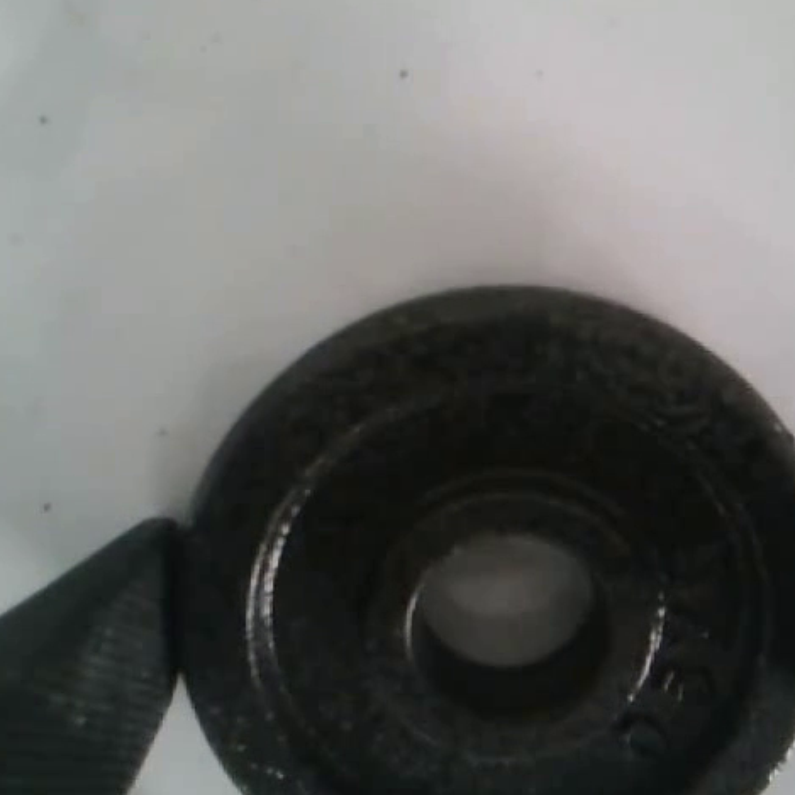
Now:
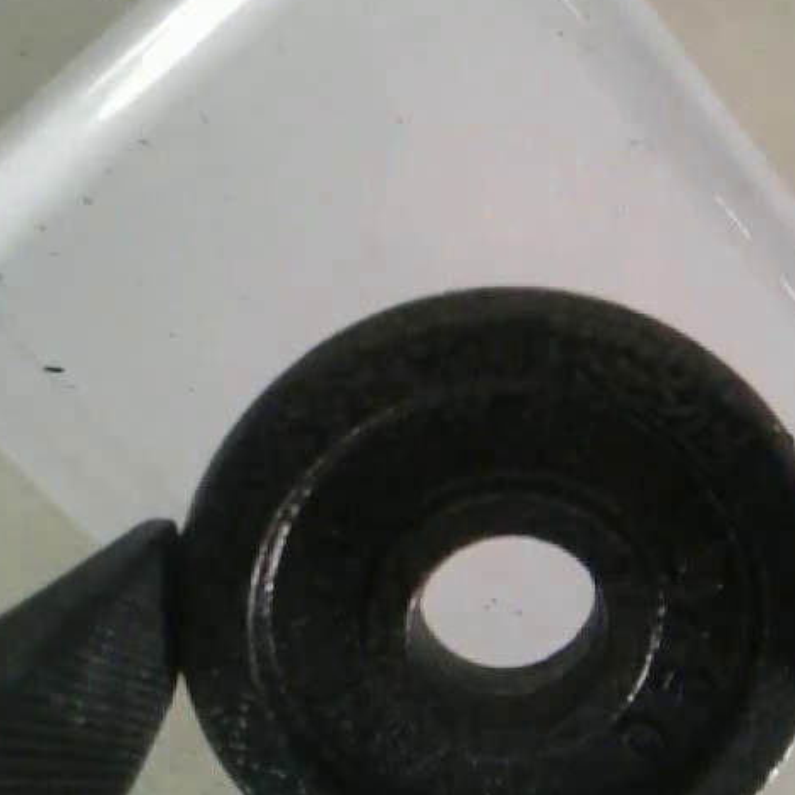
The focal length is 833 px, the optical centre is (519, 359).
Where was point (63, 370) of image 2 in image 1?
out of view
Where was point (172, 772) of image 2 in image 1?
out of view
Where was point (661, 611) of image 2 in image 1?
moved
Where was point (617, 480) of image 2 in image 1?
moved
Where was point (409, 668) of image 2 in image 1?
on the gripper
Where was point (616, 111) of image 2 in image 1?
out of view
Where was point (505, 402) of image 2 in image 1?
moved
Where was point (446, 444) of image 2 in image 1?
moved
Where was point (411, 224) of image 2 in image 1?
[385, 255]
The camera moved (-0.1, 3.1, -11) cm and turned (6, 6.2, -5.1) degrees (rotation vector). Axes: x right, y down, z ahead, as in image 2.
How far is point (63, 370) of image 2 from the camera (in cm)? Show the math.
Same point in image 1: out of view, so can't triangulate
Depth ≈ 21.8 cm
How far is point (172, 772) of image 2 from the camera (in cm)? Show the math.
Same point in image 1: out of view, so can't triangulate
Depth ≈ 23.5 cm
